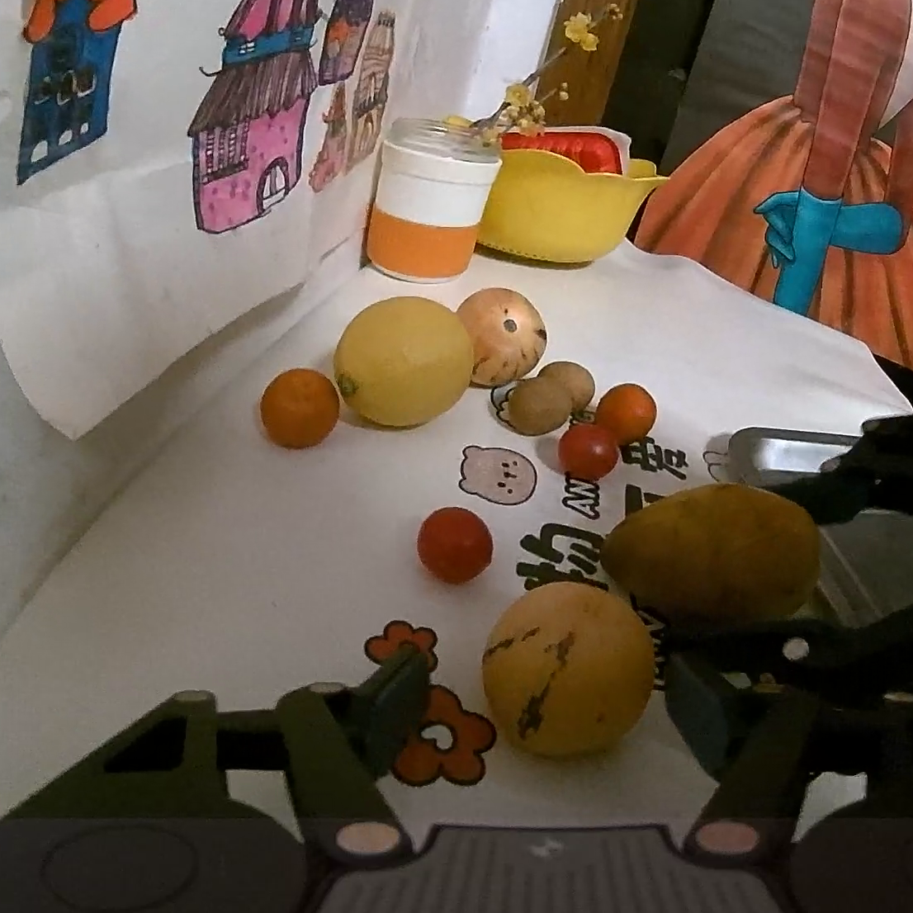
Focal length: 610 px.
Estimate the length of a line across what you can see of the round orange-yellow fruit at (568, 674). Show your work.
True size ≈ 4.8 cm
Endpoints: (568, 581), (568, 760)
Size in pixels = 760 - 581 = 179 px
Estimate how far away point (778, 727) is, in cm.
8.7
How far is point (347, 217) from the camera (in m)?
0.34
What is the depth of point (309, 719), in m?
0.09
